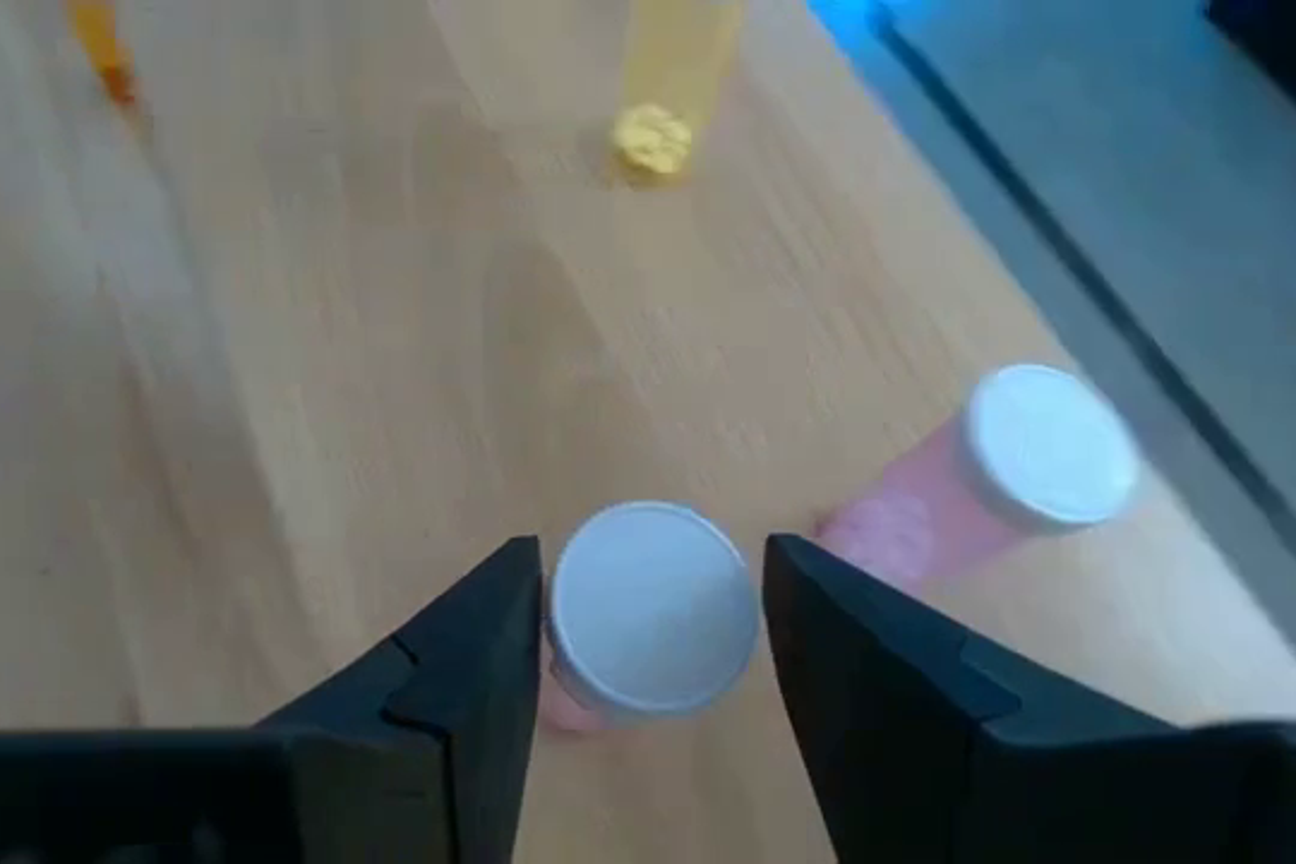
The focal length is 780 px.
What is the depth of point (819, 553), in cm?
9.9
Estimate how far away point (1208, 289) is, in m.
1.619
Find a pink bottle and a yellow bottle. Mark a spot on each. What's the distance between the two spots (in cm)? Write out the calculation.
Pink bottle: at (1021, 471), depth ≈ 11.1 cm
Yellow bottle: at (690, 73), depth ≈ 17.8 cm
Gap in the image plane ≈ 9.6 cm
Depth gap = 17.8 - 11.1 = 6.7 cm
Total distance = √(gap in the image plane² + depth gap²) = √(9.6² + 6.7²) = 11.7 cm
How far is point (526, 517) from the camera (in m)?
0.162
